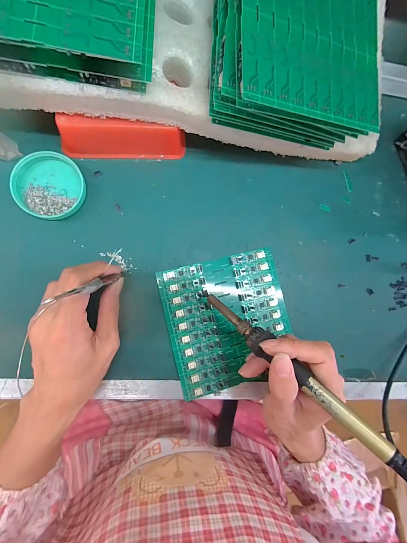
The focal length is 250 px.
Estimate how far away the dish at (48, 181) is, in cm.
25.3
